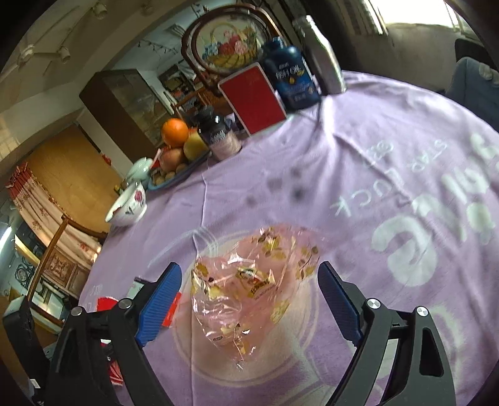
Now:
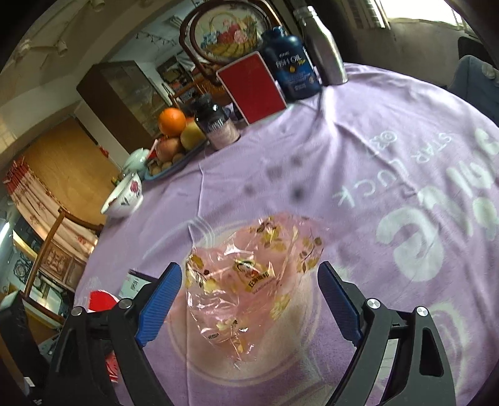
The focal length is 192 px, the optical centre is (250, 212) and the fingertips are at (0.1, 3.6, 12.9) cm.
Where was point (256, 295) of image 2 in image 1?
[257, 301]
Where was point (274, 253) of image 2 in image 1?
[274, 261]
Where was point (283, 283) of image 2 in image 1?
[282, 289]
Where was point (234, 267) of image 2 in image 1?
[237, 274]
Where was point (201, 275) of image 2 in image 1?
[206, 283]
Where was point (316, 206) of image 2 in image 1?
[314, 216]
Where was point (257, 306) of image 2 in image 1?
[259, 311]
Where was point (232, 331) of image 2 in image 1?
[235, 333]
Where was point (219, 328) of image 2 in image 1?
[223, 331]
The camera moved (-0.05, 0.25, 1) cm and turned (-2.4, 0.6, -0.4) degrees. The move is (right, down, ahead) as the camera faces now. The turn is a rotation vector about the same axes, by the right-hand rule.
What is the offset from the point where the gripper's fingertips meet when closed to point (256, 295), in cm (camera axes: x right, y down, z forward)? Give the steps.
Same point in image 1: (257, 301)
Lens distortion: small
Without the rotation = (257, 301) rotated by (2.4, -0.6, 0.4) degrees = (254, 291)
Shift in y = 291 - 295 = -4 px, too small to triangulate
Estimated depth ≈ 12.8 cm
Right of the camera ≈ 0.4 cm
Down from the camera ≈ 5.9 cm
From the fingertips = (right, down, depth) - fingertips = (0.4, 5.9, 12.8) - (0.1, 3.6, 12.9) = (0.3, 2.3, -0.1) cm
Between the fingers? no
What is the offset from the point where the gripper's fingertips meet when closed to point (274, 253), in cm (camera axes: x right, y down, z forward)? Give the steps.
Same point in image 1: (274, 261)
Lens distortion: small
Without the rotation = (274, 261) rotated by (2.4, -0.6, 0.4) degrees = (271, 253)
Shift in x = 271 - 274 = -3 px, too small to triangulate
Estimated depth ≈ 13.7 cm
Right of the camera = (x - centre x) · depth / focal length = (274 - 250) · 13.7 / 192 = 1.7 cm
Down from the camera = (y - centre y) · depth / focal length = (253 - 212) · 13.7 / 192 = 2.9 cm
From the fingertips = (right, down, depth) - fingertips = (1.7, 2.9, 13.7) - (0.1, 3.6, 12.9) = (1.6, -0.7, 0.8) cm
Between the fingers? maybe
